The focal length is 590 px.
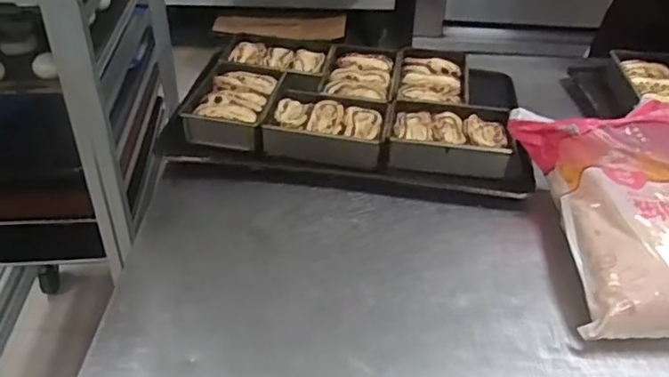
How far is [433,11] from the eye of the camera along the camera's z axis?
2653 mm

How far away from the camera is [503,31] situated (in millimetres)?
2624

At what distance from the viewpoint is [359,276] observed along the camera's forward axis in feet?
2.497

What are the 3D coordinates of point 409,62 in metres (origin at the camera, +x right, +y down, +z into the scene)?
(0.142, -0.237, 1.110)

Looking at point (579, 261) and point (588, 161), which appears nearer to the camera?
point (579, 261)

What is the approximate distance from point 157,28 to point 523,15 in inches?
69.14

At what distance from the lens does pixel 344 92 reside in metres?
1.016

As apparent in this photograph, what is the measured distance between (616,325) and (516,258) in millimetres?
162

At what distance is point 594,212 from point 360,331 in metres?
0.334

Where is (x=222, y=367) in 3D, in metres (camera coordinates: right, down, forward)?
(-0.122, 0.196, 0.645)

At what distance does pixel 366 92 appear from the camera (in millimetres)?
1021

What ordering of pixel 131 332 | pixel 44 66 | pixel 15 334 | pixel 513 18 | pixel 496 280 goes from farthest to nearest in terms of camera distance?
pixel 513 18
pixel 15 334
pixel 44 66
pixel 496 280
pixel 131 332

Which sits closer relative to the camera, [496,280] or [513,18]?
[496,280]

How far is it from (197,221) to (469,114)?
0.472 metres

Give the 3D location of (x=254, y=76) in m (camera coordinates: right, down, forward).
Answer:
(-0.139, -0.197, 1.031)

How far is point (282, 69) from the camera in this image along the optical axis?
105.9 cm

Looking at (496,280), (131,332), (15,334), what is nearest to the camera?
(131,332)

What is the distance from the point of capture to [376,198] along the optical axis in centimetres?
86.7

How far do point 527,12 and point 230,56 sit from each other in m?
1.807

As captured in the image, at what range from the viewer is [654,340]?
69.6cm

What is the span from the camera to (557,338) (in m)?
0.694

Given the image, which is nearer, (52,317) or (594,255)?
(594,255)

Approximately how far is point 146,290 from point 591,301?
1.768ft
